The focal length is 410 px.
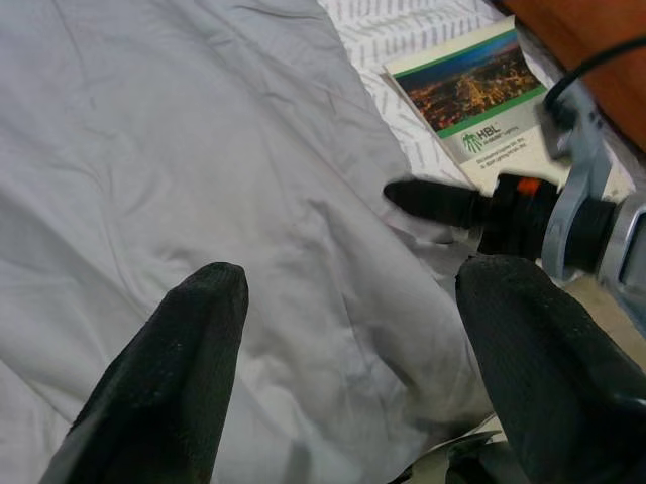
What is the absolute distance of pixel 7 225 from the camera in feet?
0.780

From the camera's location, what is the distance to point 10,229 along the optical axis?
23.6 cm

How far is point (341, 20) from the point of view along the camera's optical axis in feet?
1.498

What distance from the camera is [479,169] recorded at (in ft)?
1.382

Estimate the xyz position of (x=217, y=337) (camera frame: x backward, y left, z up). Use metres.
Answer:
(-0.075, 0.020, -0.018)

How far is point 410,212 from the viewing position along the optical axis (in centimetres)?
29.4

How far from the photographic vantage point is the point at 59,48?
31.7cm

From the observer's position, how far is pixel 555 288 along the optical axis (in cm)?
7.5

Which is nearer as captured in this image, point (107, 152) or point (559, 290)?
point (559, 290)

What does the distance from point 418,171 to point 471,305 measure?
31.5 cm

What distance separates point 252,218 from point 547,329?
0.216m

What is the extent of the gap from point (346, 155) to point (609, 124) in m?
0.382

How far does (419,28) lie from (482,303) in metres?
0.493

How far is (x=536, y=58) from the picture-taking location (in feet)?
1.728

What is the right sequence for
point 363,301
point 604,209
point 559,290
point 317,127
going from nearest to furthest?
point 559,290
point 604,209
point 363,301
point 317,127

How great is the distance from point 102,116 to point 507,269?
1.039ft

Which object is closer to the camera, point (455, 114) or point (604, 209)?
point (604, 209)

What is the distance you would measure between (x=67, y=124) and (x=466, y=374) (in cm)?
34.8

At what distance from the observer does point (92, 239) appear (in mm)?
243

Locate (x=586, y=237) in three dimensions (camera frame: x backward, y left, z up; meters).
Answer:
(-0.229, -0.147, 0.002)

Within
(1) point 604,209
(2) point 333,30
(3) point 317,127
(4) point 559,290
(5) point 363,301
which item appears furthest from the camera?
(2) point 333,30

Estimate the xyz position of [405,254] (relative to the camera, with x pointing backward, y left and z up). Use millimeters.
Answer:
(-284, -54, -10)

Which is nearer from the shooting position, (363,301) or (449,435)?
(363,301)
